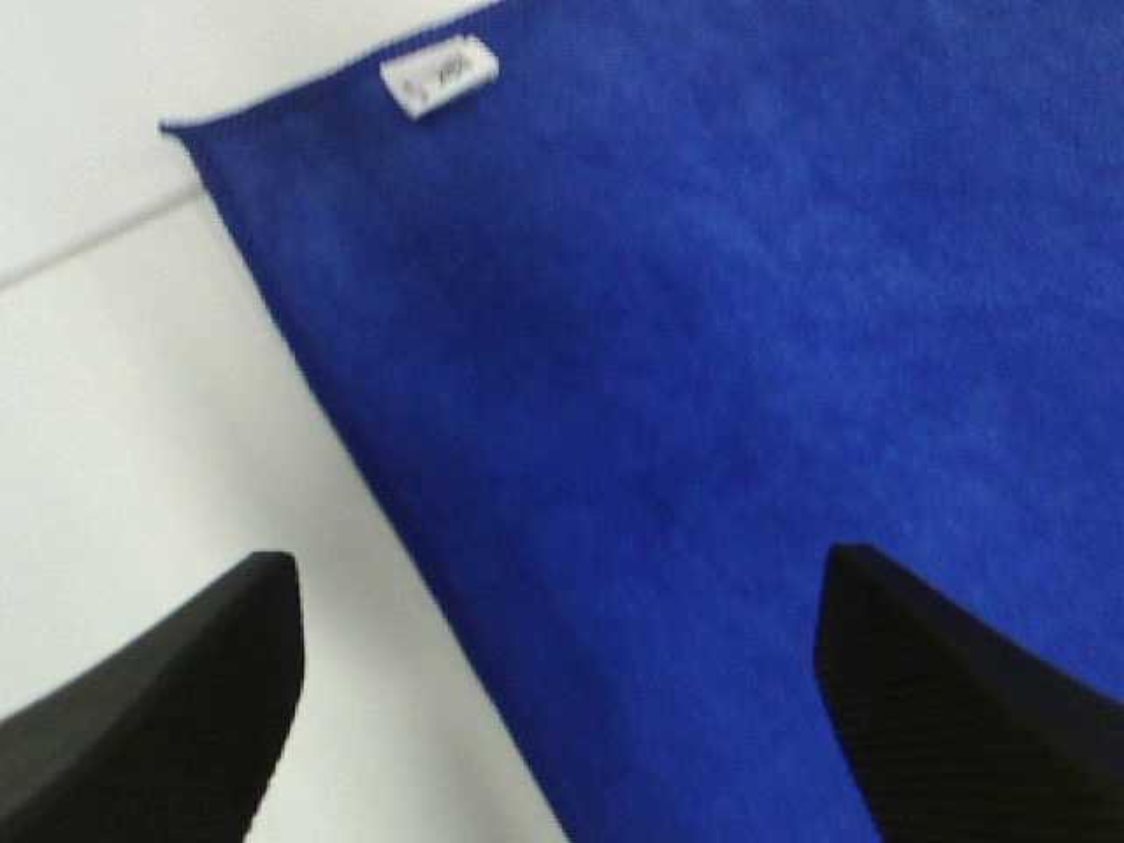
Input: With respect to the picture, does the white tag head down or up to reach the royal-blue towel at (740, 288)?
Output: down
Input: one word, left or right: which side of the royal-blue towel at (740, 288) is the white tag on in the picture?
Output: left
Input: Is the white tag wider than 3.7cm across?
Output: no
